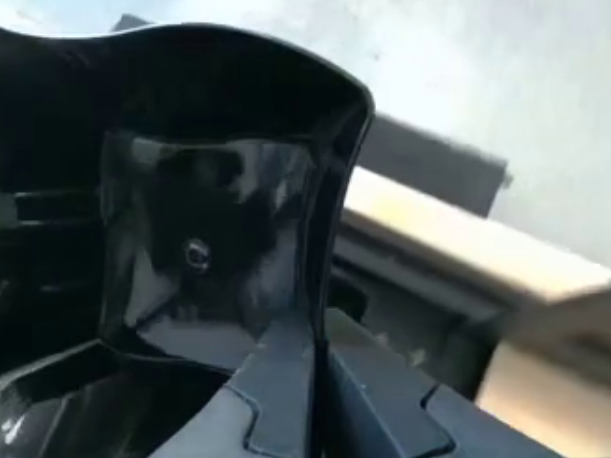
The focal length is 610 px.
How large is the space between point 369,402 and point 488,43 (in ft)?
3.97

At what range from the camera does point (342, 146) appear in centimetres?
11.2

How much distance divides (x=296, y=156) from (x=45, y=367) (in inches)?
2.99

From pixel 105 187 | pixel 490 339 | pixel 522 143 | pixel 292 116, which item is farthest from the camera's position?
pixel 522 143

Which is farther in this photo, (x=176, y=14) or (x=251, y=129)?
(x=176, y=14)

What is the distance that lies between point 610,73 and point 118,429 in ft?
4.08

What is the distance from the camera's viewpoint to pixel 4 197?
13.0 cm

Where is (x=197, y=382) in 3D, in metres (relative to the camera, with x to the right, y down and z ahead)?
(-0.025, 0.035, 0.136)

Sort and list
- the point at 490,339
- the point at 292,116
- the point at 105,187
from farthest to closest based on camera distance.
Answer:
the point at 490,339 → the point at 105,187 → the point at 292,116

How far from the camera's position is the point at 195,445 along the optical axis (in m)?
0.06

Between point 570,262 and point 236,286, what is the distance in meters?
0.16

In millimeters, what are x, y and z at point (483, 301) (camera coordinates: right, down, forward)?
(67, 28, 233)

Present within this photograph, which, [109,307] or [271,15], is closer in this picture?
[109,307]

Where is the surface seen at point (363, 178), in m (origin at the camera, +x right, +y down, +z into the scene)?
(0.023, -0.020, 0.250)

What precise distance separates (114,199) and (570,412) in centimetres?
19.4

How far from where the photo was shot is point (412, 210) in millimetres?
245

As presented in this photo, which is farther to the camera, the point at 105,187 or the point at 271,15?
the point at 271,15

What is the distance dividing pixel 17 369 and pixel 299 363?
0.09m

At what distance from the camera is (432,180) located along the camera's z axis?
2.052ft

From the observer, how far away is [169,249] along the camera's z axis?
0.14m

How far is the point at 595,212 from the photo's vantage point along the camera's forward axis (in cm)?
109.4

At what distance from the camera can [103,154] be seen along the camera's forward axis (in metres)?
0.14

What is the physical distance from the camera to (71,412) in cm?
13.7
